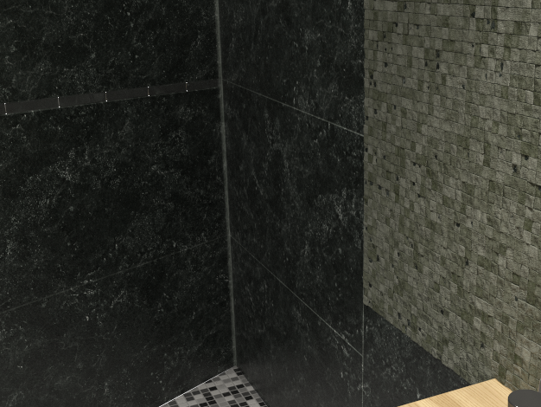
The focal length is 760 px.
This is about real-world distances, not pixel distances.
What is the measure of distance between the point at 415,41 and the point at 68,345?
1.47 meters

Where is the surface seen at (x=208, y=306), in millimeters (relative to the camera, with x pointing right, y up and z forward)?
(-215, -369, 2774)

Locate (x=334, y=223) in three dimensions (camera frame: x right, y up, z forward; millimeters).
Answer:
(159, -51, 1910)

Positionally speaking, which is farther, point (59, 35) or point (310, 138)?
point (59, 35)

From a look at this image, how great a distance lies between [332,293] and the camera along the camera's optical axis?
6.48ft

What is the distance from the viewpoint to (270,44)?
2.16 m

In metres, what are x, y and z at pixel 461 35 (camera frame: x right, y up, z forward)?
(0.33, 0.29, 1.29)

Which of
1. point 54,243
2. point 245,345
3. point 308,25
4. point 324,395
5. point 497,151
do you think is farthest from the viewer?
point 245,345

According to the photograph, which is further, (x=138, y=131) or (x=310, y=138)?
(x=138, y=131)

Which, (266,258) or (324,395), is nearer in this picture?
(324,395)

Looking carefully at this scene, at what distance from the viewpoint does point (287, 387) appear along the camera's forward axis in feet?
7.90

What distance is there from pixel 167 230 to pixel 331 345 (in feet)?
2.60

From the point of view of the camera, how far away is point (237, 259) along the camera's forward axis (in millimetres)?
2735

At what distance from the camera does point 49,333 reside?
7.62 ft

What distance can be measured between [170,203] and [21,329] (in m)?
0.59

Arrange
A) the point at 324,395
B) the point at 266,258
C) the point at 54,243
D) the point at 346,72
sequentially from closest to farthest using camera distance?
the point at 346,72, the point at 324,395, the point at 54,243, the point at 266,258

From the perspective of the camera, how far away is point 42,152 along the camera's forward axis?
2.21m

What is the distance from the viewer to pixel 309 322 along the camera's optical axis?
2.15 m

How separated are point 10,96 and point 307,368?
107 cm

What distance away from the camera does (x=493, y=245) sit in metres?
1.27

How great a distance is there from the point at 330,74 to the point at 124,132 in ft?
2.65

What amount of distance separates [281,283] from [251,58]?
2.23ft

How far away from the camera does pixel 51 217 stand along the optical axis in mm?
2263
